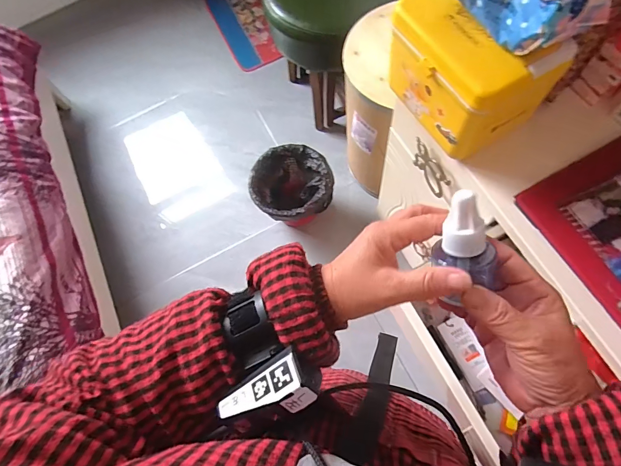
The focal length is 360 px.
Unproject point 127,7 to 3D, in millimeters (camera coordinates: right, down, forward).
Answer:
(-873, -1075, 1725)

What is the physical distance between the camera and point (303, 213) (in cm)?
111.8

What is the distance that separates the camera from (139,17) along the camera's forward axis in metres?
1.748

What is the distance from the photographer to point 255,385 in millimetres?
234

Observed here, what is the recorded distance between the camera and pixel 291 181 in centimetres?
131.9

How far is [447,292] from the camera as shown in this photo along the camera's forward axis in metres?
0.238

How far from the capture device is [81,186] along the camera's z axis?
1.366 meters

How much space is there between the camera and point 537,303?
0.821ft

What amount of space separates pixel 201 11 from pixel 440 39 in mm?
1716

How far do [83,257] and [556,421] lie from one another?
1205mm

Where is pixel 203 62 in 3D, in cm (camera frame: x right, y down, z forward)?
(-50.8, -80.6, 171.2)

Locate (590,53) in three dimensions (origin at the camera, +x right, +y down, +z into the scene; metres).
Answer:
(0.418, -0.267, 0.538)

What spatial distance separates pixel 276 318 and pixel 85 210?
132.0 centimetres

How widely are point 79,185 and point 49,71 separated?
25.82 inches

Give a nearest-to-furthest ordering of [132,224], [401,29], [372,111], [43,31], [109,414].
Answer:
[109,414] → [401,29] → [372,111] → [132,224] → [43,31]

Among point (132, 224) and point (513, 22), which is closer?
point (513, 22)

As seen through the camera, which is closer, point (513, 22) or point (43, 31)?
point (513, 22)

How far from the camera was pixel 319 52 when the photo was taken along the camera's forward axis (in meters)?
1.173

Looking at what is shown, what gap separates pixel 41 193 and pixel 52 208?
50 millimetres

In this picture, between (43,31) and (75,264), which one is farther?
(43,31)

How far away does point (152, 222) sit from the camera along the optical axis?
4.652 feet

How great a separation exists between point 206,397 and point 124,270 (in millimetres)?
1308

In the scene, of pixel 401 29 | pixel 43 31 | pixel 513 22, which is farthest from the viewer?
pixel 43 31
